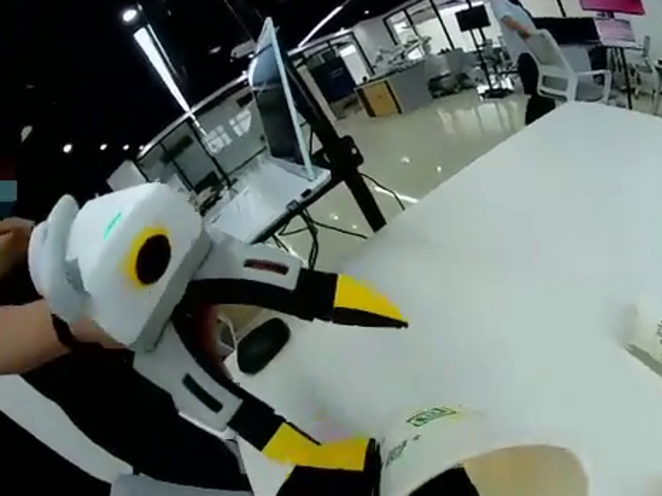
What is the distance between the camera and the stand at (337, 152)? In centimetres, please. 53.6 centimetres
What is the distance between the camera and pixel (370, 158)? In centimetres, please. 324.3 centimetres
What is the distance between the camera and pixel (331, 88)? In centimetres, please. 512.3 centimetres
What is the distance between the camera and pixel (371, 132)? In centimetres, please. 415.8 centimetres
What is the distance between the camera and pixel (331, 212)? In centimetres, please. 257.5 centimetres
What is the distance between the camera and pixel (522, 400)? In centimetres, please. 19.6 centimetres
